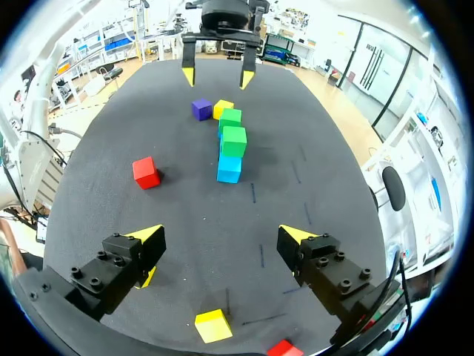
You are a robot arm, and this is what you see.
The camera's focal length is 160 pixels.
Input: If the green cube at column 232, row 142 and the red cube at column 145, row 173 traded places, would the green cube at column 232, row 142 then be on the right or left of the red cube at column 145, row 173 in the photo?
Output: Left
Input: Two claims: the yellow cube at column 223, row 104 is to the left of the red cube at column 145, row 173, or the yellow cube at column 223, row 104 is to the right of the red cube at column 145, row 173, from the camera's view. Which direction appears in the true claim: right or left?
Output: Right
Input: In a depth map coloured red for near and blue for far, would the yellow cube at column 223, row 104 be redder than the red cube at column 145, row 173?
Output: No
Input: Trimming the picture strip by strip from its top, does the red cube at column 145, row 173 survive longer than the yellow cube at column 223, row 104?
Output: Yes
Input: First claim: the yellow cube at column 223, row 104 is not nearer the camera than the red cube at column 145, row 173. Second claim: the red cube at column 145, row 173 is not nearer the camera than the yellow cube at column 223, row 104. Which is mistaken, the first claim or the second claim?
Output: The second claim
